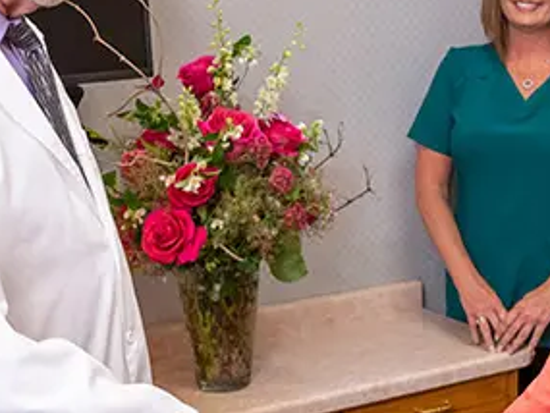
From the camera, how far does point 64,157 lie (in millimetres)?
1726

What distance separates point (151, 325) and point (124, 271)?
3.35 ft

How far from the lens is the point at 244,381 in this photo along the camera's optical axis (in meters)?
2.51

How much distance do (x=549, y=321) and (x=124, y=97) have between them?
3.10 feet

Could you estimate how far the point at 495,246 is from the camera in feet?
9.44

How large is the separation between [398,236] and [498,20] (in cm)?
54

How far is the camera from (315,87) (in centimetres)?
296

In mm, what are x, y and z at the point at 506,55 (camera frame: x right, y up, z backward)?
(485, 317, -2913)

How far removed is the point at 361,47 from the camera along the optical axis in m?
3.01

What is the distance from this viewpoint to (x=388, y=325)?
296cm

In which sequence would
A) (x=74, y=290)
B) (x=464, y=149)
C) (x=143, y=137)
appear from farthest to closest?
(x=464, y=149) > (x=143, y=137) > (x=74, y=290)

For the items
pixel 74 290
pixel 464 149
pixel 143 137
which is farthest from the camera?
pixel 464 149

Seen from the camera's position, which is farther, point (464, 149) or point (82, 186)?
point (464, 149)

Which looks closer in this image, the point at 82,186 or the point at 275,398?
the point at 82,186

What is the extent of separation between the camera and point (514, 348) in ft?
8.99

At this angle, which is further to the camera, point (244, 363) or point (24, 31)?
point (244, 363)

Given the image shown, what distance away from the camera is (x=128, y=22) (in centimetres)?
253

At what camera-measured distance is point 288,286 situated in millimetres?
2953

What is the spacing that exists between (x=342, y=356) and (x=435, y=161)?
0.49 meters

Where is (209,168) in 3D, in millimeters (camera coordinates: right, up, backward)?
(-108, 62, -2335)

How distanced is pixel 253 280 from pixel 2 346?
39.6 inches

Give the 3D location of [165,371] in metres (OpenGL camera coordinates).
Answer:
(-0.21, -0.31, -2.67)

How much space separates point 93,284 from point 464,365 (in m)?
1.09
